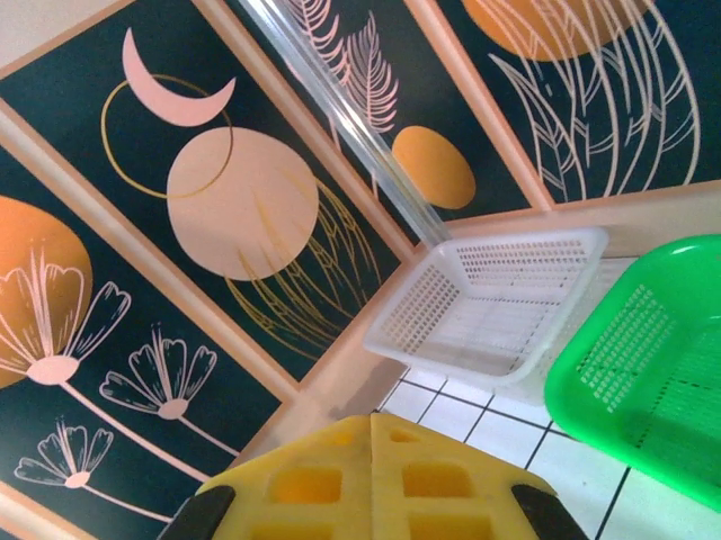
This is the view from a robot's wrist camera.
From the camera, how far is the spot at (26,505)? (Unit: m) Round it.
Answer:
0.59
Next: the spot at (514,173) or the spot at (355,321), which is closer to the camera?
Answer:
spot at (514,173)
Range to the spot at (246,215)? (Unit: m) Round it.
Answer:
0.74
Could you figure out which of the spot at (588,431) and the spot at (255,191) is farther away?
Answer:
spot at (255,191)
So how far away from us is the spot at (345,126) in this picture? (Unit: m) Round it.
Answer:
0.81
